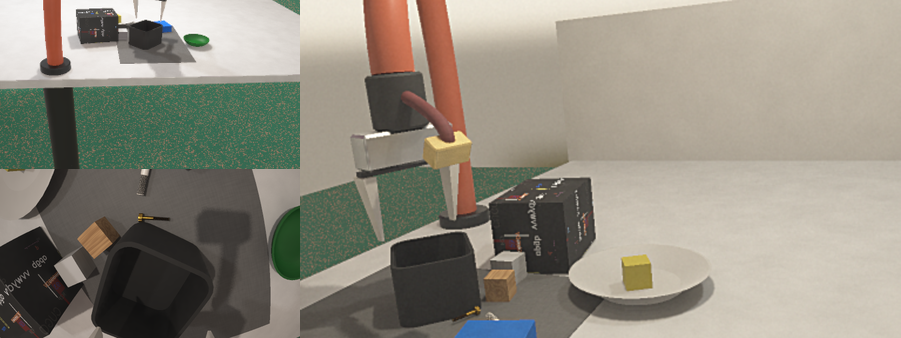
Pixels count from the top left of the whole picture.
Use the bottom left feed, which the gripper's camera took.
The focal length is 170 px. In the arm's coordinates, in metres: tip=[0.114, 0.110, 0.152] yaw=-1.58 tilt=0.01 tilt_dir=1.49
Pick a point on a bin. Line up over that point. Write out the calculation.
Bin: at (151, 287)
Spot straight below the gripper: (159, 278)
Error right in the picture ≈ -0.010 m
Error up in the picture ≈ -0.014 m
Picture right, in the arm's axes = (cos(yaw), sin(yaw)) = (cos(-1.58), sin(-1.58)) = (-0.009, -1.000)
Picture up, in the arm's axes = (-sin(yaw), cos(yaw)) = (1.000, -0.009)
Move = error right × picture right + error up × picture up = -0.010 × (-0.009, -1.000) + (-0.014) × (1.000, -0.009) = (-0.014, 0.010) m
Goal = tip + move = (0.114, 0.110) + (-0.014, 0.010) = (0.100, 0.120) m
Length of the move = √((-0.014)² + 0.010²) = 0.017 m
Lined up already (within 0.02 m)? 0.017 < 0.02, so yes
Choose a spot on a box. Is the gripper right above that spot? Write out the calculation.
Box: at (30, 289)
Spot straight below the gripper: (159, 278)
Error right in the picture ≈ -0.129 m
Error up in the picture ≈ 0.025 m (measured parallel to the ground, though from here the point appears below the landing spot)
Picture right, in the arm's axes = (cos(yaw), sin(yaw)) = (cos(-1.58), sin(-1.58)) = (-0.009, -1.000)
Picture up, in the arm's axes = (-sin(yaw), cos(yaw)) = (1.000, -0.009)
Move = error right × picture right + error up × picture up = -0.129 × (-0.009, -1.000) + 0.025 × (1.000, -0.009) = (0.026, 0.129) m
Goal = tip + move = (0.114, 0.110) + (0.026, 0.129) = (0.140, 0.239) m
Length of the move = √(0.026² + 0.129²) = 0.132 m
Lined up (within 0.02 m)? 0.132 ≥ 0.02, so no
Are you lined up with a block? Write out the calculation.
Block: at (98, 237)
Spot straight below the gripper: (159, 278)
Error right in the picture ≈ -0.059 m
Error up in the picture ≈ 0.060 m
Picture right, in the arm's axes = (cos(yaw), sin(yaw)) = (cos(-1.58), sin(-1.58)) = (-0.009, -1.000)
Picture up, in the arm's axes = (-sin(yaw), cos(yaw)) = (1.000, -0.009)
Move = error right × picture right + error up × picture up = -0.059 × (-0.009, -1.000) + 0.060 × (1.000, -0.009) = (0.061, 0.058) m
Goal = tip + move = (0.114, 0.110) + (0.061, 0.058) = (0.175, 0.168) m
Length of the move = √(0.061² + 0.058²) = 0.084 m
Lined up (within 0.02 m)? 0.084 ≥ 0.02, so no
